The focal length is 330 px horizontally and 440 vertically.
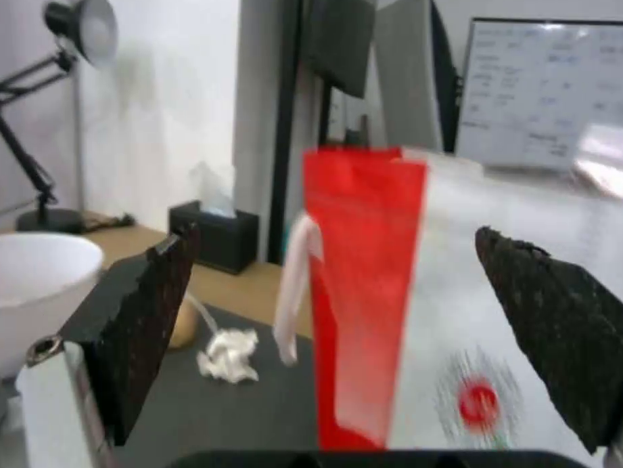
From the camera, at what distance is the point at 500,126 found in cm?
249.9

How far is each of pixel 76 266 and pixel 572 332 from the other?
67.6 cm

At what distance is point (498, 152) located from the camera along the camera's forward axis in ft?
8.34

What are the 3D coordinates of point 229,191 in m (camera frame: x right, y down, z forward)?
(-0.205, -0.080, 0.822)

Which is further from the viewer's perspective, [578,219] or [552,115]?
[552,115]

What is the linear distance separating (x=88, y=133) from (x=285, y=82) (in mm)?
642

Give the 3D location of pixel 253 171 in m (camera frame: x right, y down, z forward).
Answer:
(-0.180, -0.144, 1.018)

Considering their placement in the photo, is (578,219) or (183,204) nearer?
(578,219)

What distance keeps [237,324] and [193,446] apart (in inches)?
9.32

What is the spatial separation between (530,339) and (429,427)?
12.9cm

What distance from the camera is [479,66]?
8.020 feet

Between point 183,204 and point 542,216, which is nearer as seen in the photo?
point 542,216

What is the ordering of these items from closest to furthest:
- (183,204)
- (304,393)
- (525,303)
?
(525,303)
(304,393)
(183,204)

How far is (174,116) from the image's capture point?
3.044ft

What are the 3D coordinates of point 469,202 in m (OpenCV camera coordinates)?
(0.081, -0.012, 0.170)

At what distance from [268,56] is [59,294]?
74.5 centimetres

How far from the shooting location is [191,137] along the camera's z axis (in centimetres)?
92.3

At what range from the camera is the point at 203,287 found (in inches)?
29.22

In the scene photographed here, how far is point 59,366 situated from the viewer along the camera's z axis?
0.07 meters

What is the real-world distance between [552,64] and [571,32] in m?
0.17

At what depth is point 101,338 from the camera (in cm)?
7.4

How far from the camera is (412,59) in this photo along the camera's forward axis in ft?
5.25

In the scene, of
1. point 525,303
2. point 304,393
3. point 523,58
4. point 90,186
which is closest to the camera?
point 525,303
